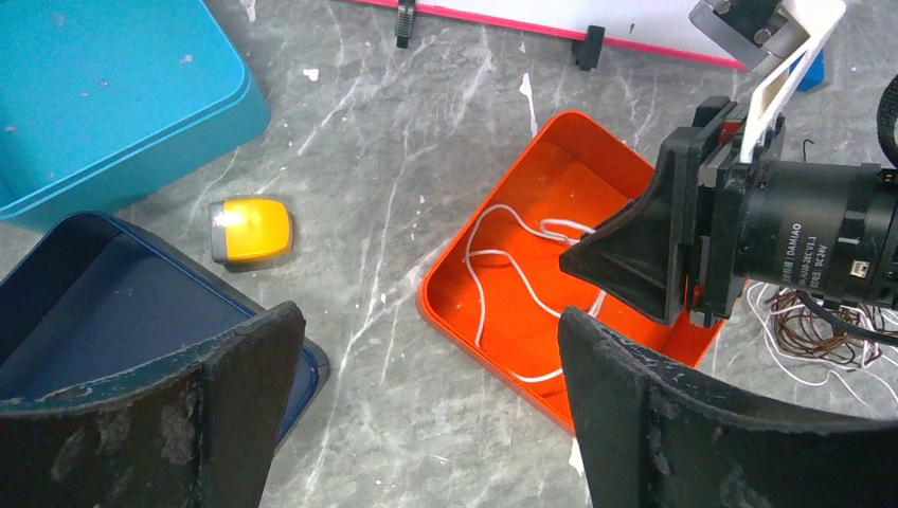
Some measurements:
(1) how far do the fingers have to go forward to get to the orange tray located at (578, 174)
Solution: 213 mm.
(2) Does the orange tray located at (578, 174) sit on the left-hand side of the gripper in this picture? Return a boolean.
Solution: False
